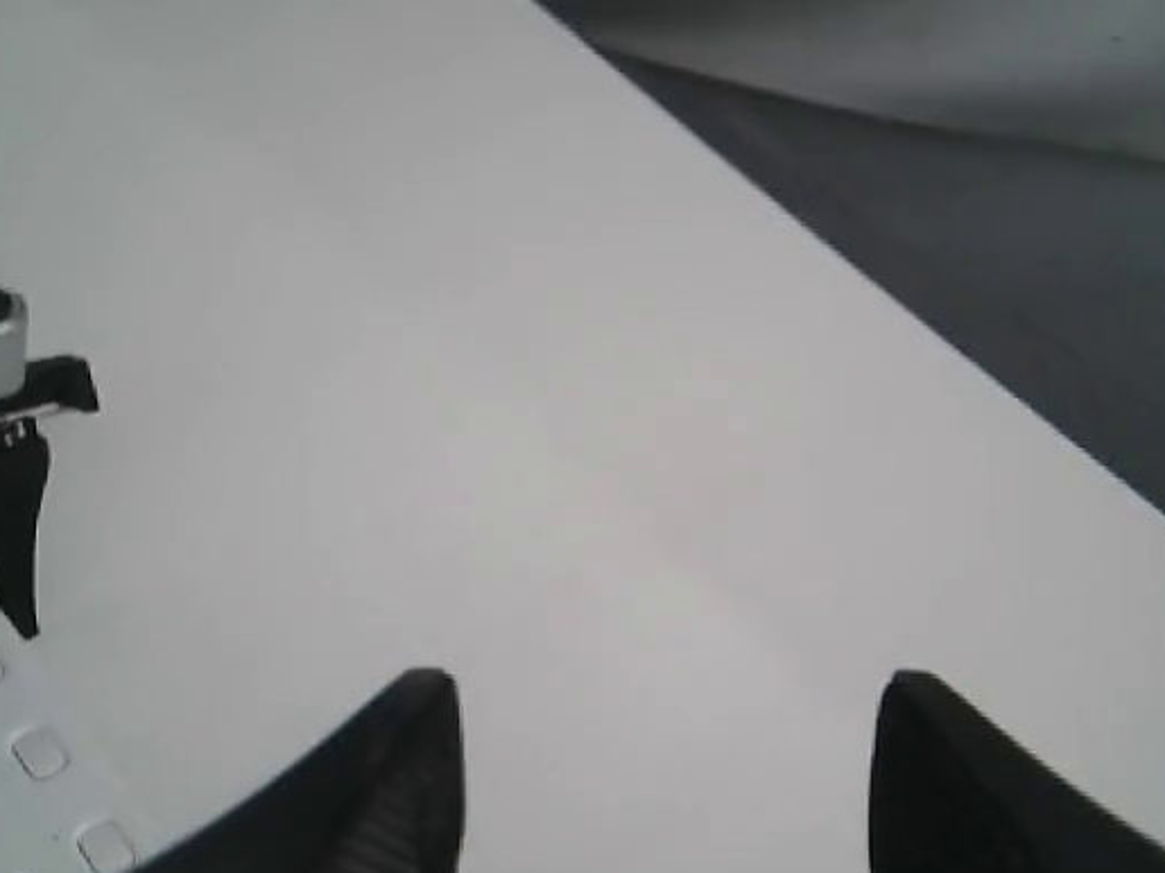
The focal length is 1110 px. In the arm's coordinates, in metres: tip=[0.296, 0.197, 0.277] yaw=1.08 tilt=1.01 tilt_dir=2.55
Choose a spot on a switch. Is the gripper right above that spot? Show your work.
Switch: at (39, 752)
Where the gripper would land: below the image
Gap right in the image ~ -0.161 m
Gap up in the image ~ 0.112 m
Image right, in the arm's axes = (cos(yaw), sin(yaw)) = (cos(1.08), sin(1.08)) = (0.471, 0.882)
Image up, in the arm's axes = (-sin(yaw), cos(yaw)) = (-0.882, 0.471)
Move = gap right * image right + gap up * image up = -0.161 * (0.471, 0.882) + 0.112 * (-0.882, 0.471) = (-0.175, -0.089) m
Target = tip + move = (0.296, 0.197) + (-0.175, -0.089) = (0.121, 0.108) m
Distance to move = sqrt((-0.175)**2 + (-0.089)**2) = 0.196 m
Lined up (within 0.02 m)? 0.196 >= 0.02, so no
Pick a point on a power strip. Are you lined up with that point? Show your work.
Power strip: at (35, 819)
Where the gripper would land: below the image
Gap right in the image ~ -0.154 m
Gap up in the image ~ 0.089 m
Image right, in the arm's axes = (cos(yaw), sin(yaw)) = (cos(1.08), sin(1.08)) = (0.471, 0.882)
Image up, in the arm's axes = (-sin(yaw), cos(yaw)) = (-0.882, 0.471)
Move = gap right * image right + gap up * image up = -0.154 * (0.471, 0.882) + 0.089 * (-0.882, 0.471) = (-0.151, -0.094) m
Target = tip + move = (0.296, 0.197) + (-0.151, -0.094) = (0.145, 0.103) m
Distance to move = sqrt((-0.151)**2 + (-0.094)**2) = 0.178 m
Lined up (within 0.02 m)? 0.178 >= 0.02, so no
